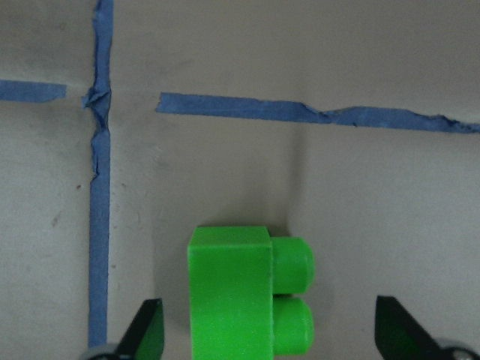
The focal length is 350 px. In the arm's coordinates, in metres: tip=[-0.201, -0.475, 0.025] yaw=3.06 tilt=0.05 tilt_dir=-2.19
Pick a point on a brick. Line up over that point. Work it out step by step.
Brick: at (233, 295)
Where the gripper would land: (267, 305)
Error right in the image ≈ -0.016 m
Error up in the image ≈ 0.006 m
Image right, in the arm's axes = (cos(yaw), sin(yaw)) = (cos(3.06), sin(3.06)) = (-0.997, 0.082)
Image up, in the arm's axes = (-sin(yaw), cos(yaw)) = (-0.082, -0.997)
Move = error right × image right + error up × image up = -0.016 × (-0.997, 0.082) + 0.006 × (-0.082, -0.997) = (0.015, -0.007) m
New position = tip + move = (-0.201, -0.475) + (0.015, -0.007) = (-0.186, -0.482) m
Length of the move = √(0.015² + (-0.007)²) = 0.017 m
Already lined up (within 0.02 m)? 0.017 < 0.02, so yes
